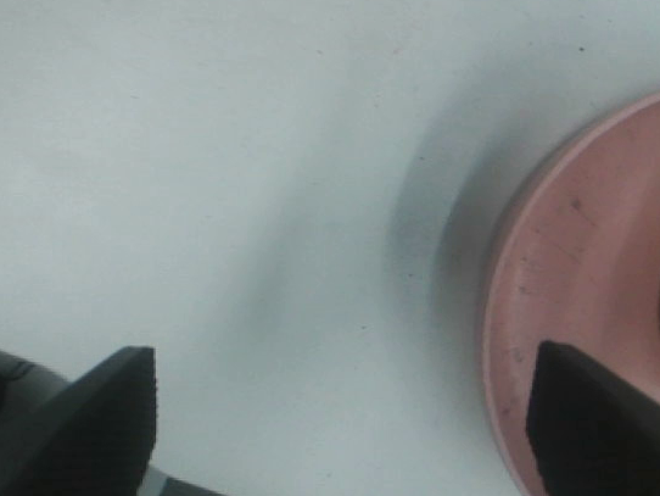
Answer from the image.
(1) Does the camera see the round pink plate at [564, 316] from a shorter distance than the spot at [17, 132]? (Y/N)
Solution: N
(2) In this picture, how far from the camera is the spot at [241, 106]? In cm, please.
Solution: 23.4
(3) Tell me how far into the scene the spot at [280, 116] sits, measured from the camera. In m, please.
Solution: 0.237
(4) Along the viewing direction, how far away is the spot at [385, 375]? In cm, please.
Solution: 25.6
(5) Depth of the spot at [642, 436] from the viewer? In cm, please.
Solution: 8.3
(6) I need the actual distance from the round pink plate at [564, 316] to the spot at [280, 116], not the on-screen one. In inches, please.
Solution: 5.7
